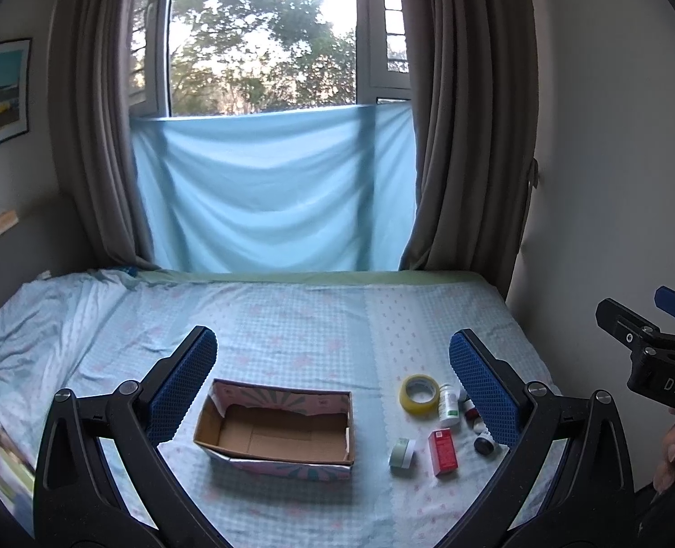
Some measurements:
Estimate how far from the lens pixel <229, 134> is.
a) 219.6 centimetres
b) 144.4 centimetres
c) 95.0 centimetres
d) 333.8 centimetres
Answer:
c
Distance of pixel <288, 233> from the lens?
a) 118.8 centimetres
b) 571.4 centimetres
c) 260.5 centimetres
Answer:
a
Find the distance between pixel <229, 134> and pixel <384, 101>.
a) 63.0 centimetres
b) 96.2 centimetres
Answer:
a
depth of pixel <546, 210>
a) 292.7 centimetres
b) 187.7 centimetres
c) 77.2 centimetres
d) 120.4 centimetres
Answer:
c
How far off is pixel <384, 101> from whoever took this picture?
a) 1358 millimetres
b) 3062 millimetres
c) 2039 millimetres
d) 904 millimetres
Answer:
d
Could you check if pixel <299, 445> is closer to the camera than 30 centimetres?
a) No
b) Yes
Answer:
a
